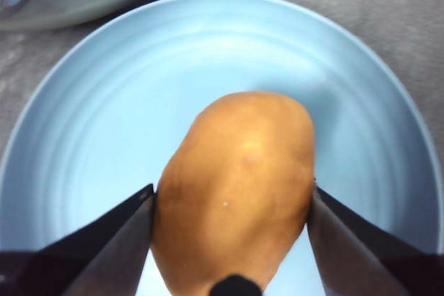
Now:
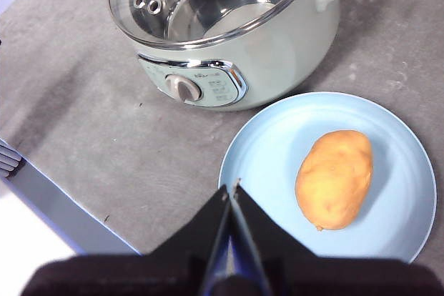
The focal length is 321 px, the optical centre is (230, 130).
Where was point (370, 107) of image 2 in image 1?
[322, 32]
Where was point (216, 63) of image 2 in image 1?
out of view
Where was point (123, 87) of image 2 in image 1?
out of view
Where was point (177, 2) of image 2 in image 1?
out of view
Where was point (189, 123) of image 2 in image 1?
out of view
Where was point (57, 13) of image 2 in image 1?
out of view
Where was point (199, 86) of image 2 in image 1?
out of view
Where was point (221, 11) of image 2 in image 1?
out of view
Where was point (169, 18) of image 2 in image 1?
out of view
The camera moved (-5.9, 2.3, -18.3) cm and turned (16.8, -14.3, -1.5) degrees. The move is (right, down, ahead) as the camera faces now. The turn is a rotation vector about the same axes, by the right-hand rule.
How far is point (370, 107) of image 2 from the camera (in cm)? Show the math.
In image 1: (322, 32)
Lens distortion: small
Without the rotation = (322, 32) rotated by (-16.8, 14.3, 1.5) degrees = (413, 128)
Shift in x = 413 - 370 = 43 px
Pixels from centre = 413 - 230 = 183 px
Depth = (focal length · move right - pixels from centre · move ahead) / shift = (321 · (-5.9) - 183 · (-18.3)) / 43 = (-1893.9 - (-3348.9)) / 43 = 1455 / 43 = 33.8 cm
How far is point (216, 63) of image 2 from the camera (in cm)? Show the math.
In image 1: out of view, so can't triangulate
Depth by eye ≈ 29.7 cm
